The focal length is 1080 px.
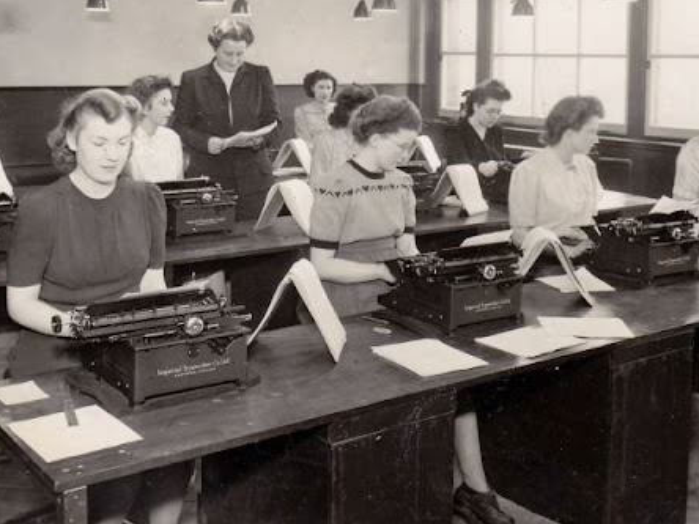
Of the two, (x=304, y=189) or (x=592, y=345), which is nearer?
(x=592, y=345)

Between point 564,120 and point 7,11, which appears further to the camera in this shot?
point 7,11

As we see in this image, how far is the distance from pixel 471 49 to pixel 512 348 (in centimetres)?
785

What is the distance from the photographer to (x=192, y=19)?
9873mm

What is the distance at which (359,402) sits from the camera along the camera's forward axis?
2758mm

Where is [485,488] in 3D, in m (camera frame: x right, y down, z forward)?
(0.46, 0.77, 3.73)

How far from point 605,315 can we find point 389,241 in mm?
850

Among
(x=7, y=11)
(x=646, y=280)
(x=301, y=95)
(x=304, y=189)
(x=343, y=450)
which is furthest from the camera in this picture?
(x=301, y=95)

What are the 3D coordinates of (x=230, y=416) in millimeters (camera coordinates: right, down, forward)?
(-287, 373, 2600)

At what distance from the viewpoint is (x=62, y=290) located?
10.3ft

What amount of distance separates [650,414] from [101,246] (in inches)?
73.3

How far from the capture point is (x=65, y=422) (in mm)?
2515

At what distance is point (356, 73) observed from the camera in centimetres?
1096

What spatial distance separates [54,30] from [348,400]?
23.7 ft

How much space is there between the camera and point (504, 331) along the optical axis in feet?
11.2

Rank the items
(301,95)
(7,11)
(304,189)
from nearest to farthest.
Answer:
(304,189) → (7,11) → (301,95)

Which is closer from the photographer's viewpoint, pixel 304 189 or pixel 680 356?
pixel 680 356

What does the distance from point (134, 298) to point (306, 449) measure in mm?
613

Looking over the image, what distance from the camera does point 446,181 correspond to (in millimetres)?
5872

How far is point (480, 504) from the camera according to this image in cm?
369

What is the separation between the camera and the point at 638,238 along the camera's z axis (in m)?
4.09

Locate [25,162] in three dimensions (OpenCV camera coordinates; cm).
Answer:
(-280, -86, 917)

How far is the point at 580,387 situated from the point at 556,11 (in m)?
6.69
